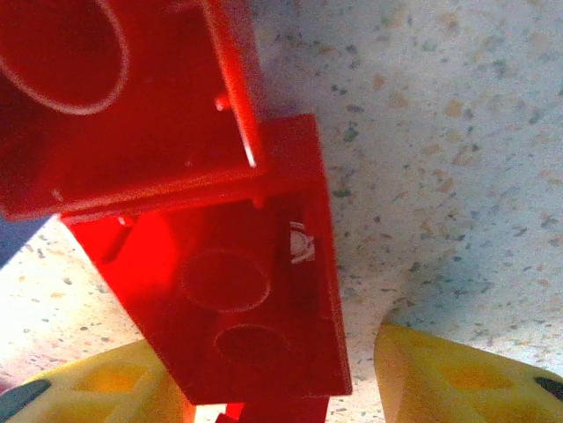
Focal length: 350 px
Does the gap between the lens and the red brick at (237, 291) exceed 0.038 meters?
Yep
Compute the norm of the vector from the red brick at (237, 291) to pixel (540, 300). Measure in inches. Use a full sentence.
Taking depth into account, the red brick at (237, 291) and pixel (540, 300) are 3 inches apart.
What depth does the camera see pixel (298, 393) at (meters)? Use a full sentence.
From where the picture was taken, pixel (298, 393) is about 0.06 meters away.
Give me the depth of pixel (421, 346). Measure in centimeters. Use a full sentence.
Seen from the camera, pixel (421, 346) lies at a depth of 8 centimeters.
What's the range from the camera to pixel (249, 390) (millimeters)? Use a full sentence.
From where the picture was taken, pixel (249, 390) is about 65 millimeters away.
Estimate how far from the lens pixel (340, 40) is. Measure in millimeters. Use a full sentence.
Measured from the camera, pixel (340, 40) is 50 millimeters away.
